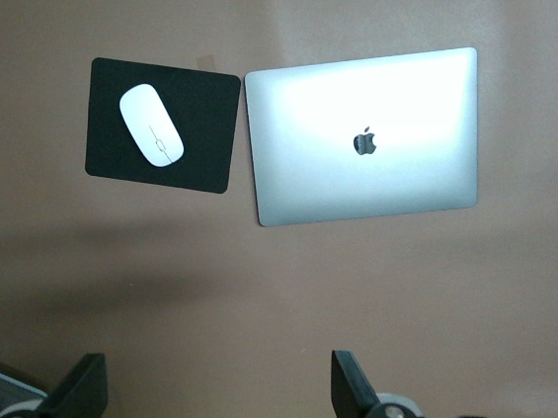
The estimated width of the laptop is 21.0 centimetres.
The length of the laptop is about 30.4 centimetres.
